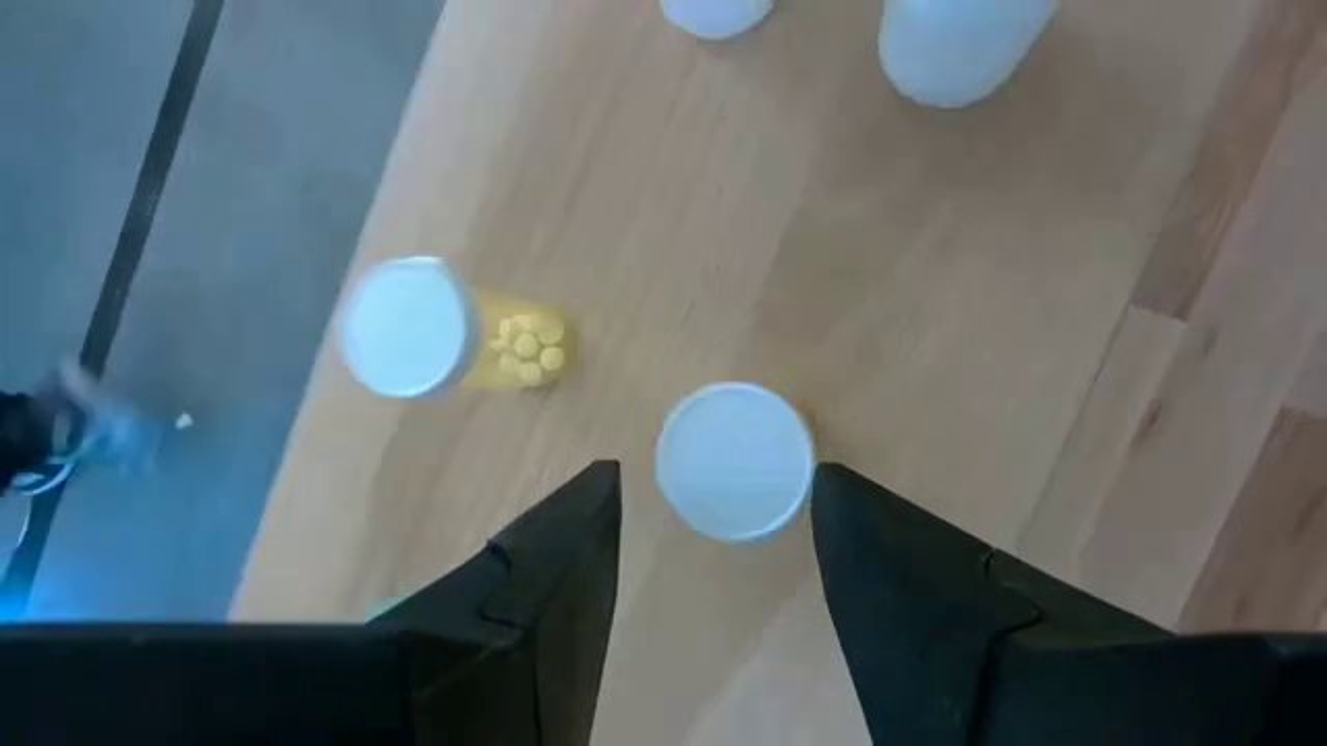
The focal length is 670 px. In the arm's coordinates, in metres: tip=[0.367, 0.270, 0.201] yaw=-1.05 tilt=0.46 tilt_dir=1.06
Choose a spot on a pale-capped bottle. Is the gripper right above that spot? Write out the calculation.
Pale-capped bottle: pixel (737, 461)
Going straight down, the gripper lands at: (732, 493)
Gap right in the picture ≈ 0.001 m
Gap up in the picture ≈ 0.005 m
Picture right, in the arm's axes = (cos(yaw), sin(yaw)) = (cos(-1.05), sin(-1.05)) = (0.498, -0.867)
Picture up, in the arm's axes = (-sin(yaw), cos(yaw)) = (0.867, 0.498)
Move = gap right × picture right + gap up × picture up = 0.001 × (0.498, -0.867) + 0.005 × (0.867, 0.498) = (0.005, 0.002) m
Goal = tip + move = (0.367, 0.270) + (0.005, 0.002) = (0.372, 0.272) m
Distance to move = √(0.005² + 0.002²) = 0.005 m
Lined up (within 0.02 m)? 0.005 < 0.02, so yes
